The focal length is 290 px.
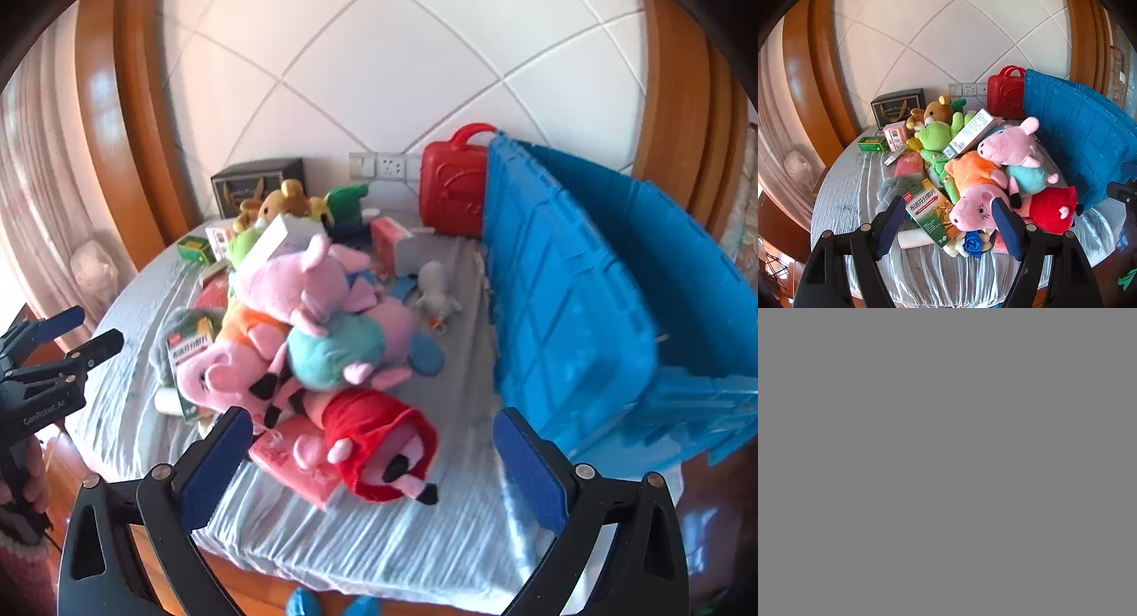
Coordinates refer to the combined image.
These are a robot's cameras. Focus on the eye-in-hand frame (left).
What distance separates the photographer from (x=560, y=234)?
0.17m

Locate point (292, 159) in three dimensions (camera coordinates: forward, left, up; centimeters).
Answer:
(70.4, 23.2, 45.4)

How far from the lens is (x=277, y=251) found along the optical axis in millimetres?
319

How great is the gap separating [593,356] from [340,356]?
20.1 cm

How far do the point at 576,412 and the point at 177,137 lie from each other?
117.3cm

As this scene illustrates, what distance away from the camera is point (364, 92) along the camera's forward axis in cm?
57.2

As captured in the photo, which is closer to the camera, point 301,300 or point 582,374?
point 582,374

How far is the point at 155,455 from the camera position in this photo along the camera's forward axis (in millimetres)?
319

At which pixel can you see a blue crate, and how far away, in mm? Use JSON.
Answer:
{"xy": [591, 308], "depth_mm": 129}

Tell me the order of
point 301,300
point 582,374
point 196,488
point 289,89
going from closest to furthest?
point 196,488, point 582,374, point 301,300, point 289,89

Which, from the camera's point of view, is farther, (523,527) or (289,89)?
(289,89)

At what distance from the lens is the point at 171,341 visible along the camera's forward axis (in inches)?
14.29

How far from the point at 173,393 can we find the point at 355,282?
323 millimetres

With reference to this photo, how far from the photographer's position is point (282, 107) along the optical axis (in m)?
0.62

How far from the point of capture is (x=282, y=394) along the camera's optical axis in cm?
28.6

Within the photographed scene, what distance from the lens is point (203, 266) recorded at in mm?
646

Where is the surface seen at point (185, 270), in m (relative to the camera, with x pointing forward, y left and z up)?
(0.644, 0.498, 0.137)

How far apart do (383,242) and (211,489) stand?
1.734 feet
